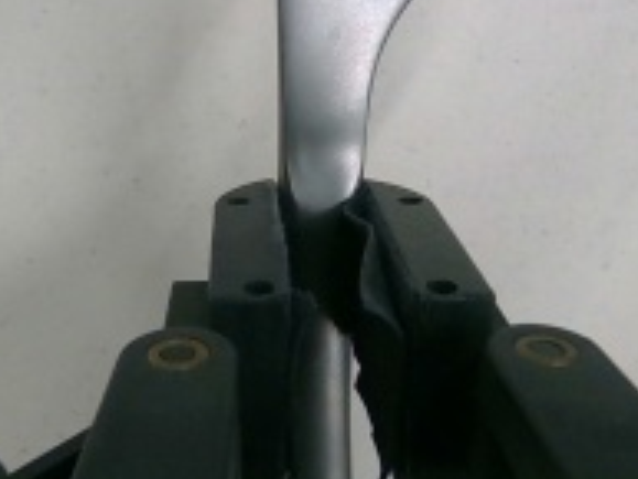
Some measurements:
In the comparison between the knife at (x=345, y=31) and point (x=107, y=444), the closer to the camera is point (x=107, y=444).
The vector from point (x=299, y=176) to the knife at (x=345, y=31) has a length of 21 mm.
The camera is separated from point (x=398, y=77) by 145 mm.
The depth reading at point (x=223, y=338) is 76 mm.
